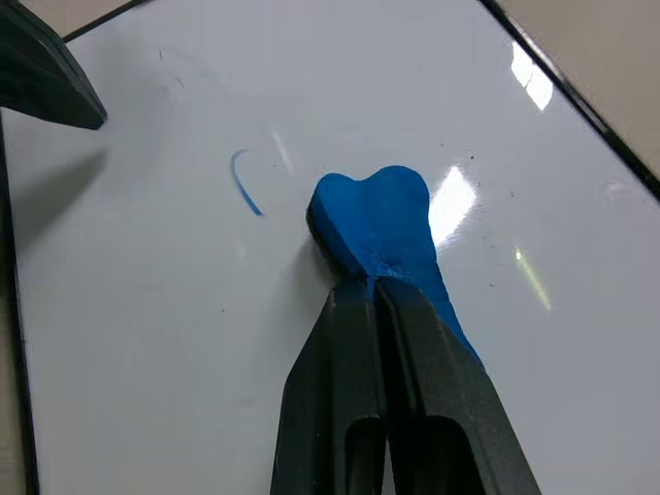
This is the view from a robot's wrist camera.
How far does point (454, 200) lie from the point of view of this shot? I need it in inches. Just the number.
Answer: 5.1
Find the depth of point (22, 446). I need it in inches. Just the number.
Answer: 4.6
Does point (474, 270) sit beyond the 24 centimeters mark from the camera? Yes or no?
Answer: No.
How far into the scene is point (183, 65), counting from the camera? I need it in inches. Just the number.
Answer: 6.9
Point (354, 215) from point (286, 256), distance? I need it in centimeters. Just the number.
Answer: 2.6
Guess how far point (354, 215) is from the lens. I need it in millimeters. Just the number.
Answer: 118
